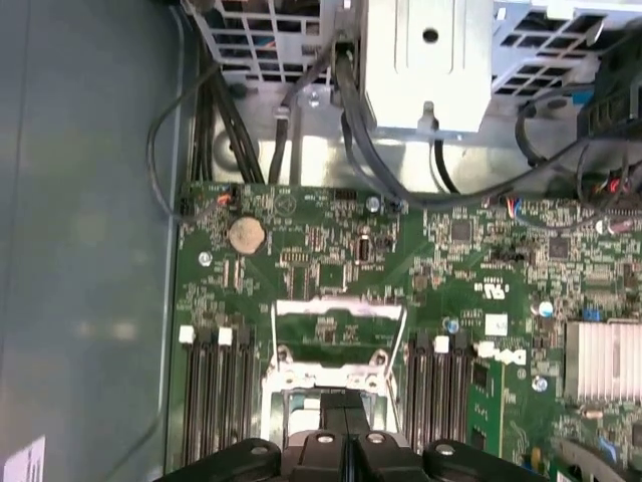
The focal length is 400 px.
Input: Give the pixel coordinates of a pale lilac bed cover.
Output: No pale lilac bed cover in view, so I can't say.
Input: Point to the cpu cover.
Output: x=331, y=375
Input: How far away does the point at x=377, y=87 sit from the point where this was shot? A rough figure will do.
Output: 15 cm
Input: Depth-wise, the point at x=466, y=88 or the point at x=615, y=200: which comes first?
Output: the point at x=466, y=88
